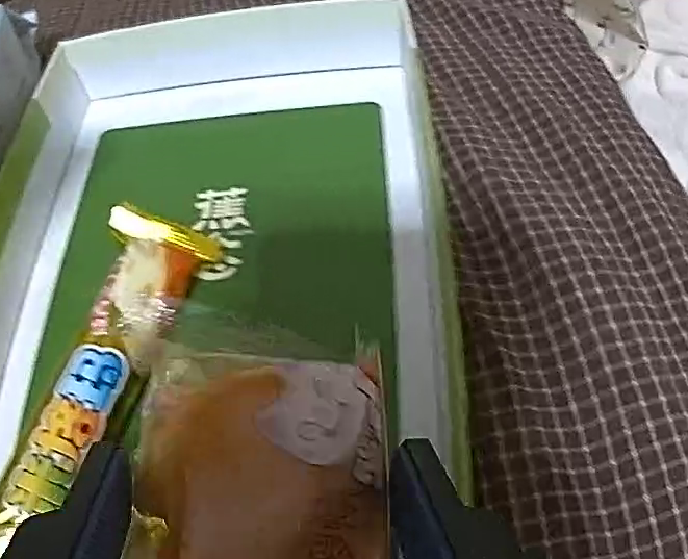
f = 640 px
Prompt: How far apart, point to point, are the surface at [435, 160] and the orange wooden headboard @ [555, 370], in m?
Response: There isn't an orange wooden headboard in this view.

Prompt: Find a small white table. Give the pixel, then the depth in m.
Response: I can't tell, because I don't see any small white table.

Prompt: Point to a bun packet.
Response: [269, 488]

